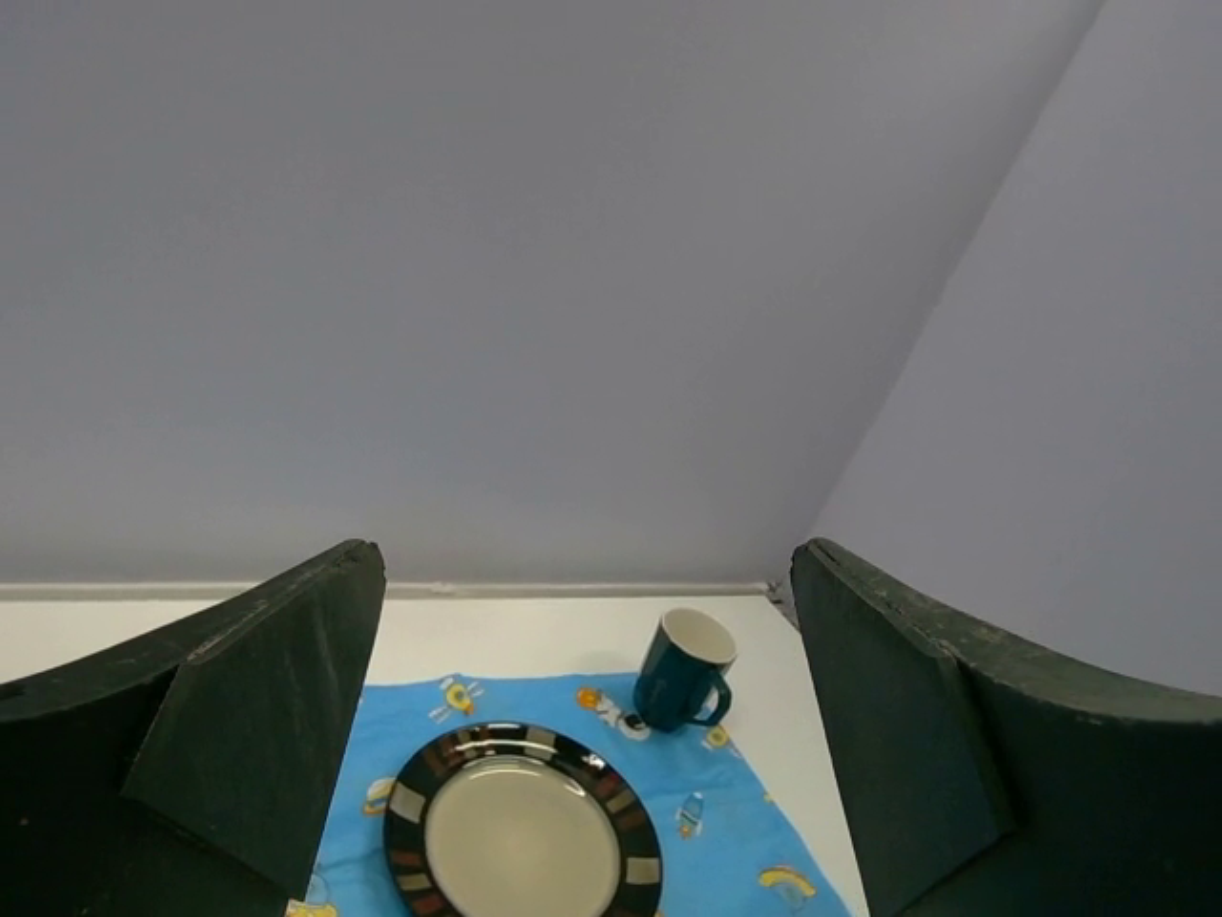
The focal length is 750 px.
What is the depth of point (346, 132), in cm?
57.4
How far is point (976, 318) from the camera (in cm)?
92.5
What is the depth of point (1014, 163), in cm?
89.4
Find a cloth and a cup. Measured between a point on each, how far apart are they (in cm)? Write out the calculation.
Cloth: pixel (736, 860), depth ≈ 65.4 cm
Cup: pixel (690, 658), depth ≈ 71.7 cm
Offset across the image ≈ 16.7 cm
Depth offset = 71.7 − 65.4 = 6.3 cm
Total distance = √(offset across the image² + depth offset²) = √(16.7² + 6.3²) = 17.8 cm
